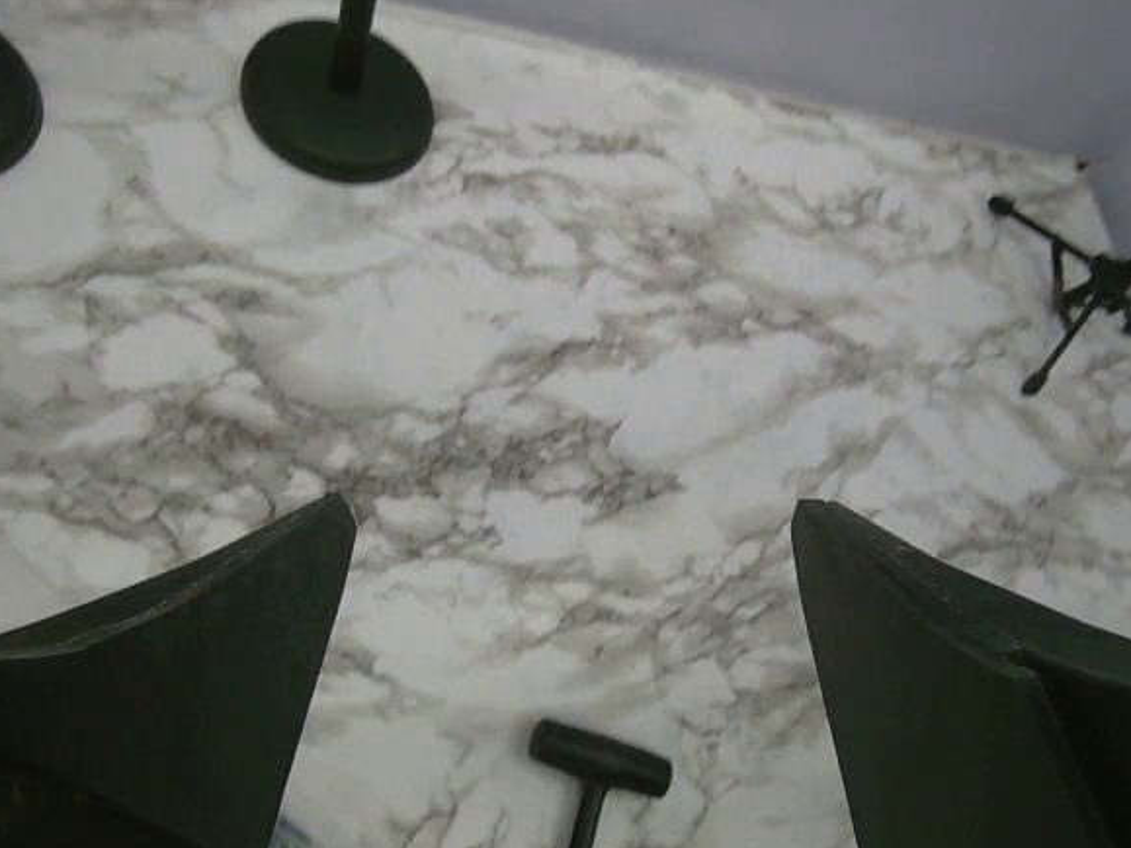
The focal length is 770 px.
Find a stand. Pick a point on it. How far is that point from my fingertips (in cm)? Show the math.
Where the fingertips would meet: pixel (575, 522), depth ≈ 14.9 cm
Stand: pixel (336, 102), depth ≈ 44.2 cm
Forward = object depth − fingertip depth = 44.2 − 14.9 = 29.3 cm
Right of the fingertips ≈ -15.2 cm
Down from the fingertips ≈ -20.7 cm
Distance = √(forward² + right² + down²) = √(29.3² + (-15.2)² + (-20.7)²) = 39.0 cm
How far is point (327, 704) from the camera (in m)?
0.354
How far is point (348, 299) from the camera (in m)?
0.423
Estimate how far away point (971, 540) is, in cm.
55.8
